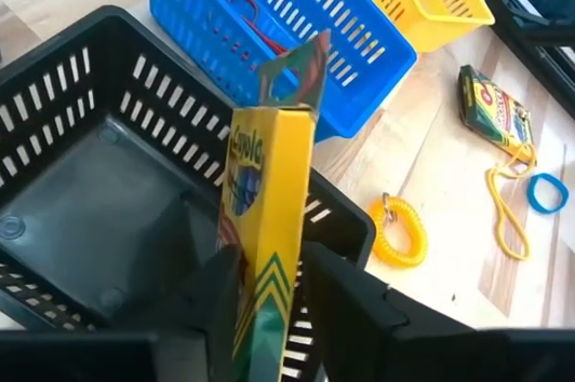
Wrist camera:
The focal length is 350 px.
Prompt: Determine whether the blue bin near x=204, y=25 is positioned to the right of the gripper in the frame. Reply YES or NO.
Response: NO

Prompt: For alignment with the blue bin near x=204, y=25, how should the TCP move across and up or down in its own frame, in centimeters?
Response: left 3.1 cm; up 7.9 cm

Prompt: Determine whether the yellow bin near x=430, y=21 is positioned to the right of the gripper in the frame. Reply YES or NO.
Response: YES

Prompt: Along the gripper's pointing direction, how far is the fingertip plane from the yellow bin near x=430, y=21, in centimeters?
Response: roughly 19.8 cm

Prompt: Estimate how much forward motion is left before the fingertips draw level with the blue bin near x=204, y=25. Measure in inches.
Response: roughly 4.4 in

